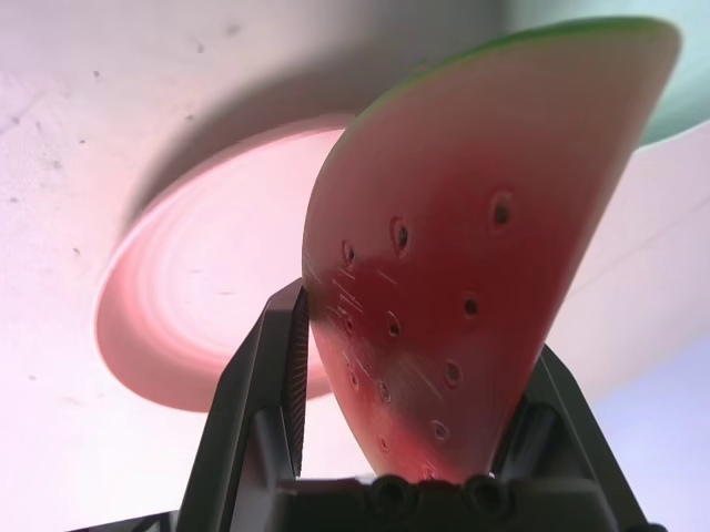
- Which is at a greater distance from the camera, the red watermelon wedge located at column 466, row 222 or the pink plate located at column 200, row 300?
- The farther one is the pink plate.
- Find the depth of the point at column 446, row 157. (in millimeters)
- It's 71mm away.
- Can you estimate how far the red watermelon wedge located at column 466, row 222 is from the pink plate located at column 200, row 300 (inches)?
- About 5.8in apart.
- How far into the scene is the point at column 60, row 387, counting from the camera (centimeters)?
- About 20.6cm from the camera.
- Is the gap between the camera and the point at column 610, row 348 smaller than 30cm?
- no
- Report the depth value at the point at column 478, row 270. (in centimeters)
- The depth is 7.1cm.
